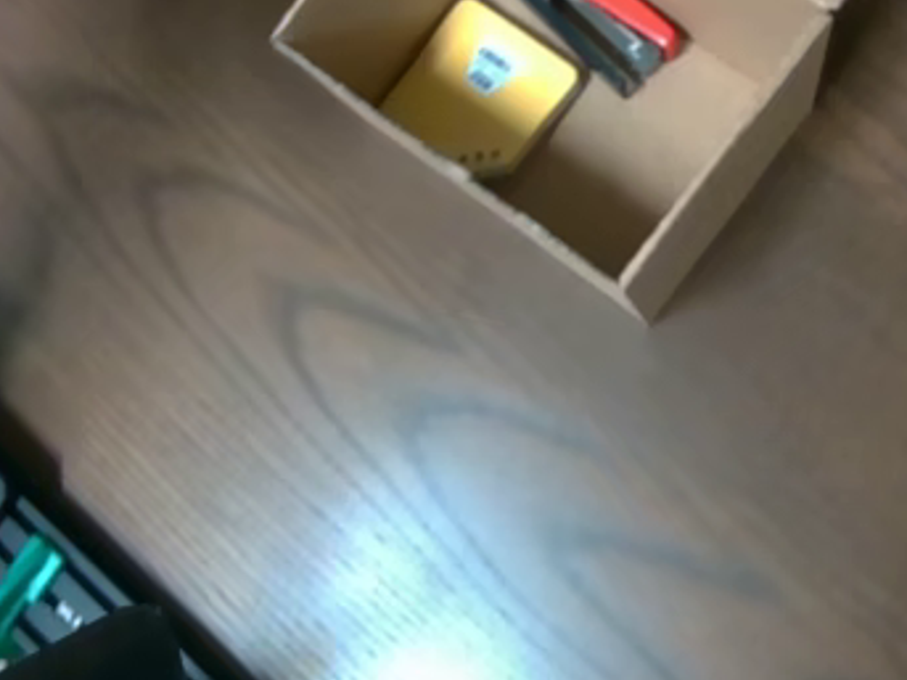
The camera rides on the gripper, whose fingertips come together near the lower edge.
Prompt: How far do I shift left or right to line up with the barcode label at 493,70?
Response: 4.8 centimeters to the left

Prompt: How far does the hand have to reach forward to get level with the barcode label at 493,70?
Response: 38.4 centimeters

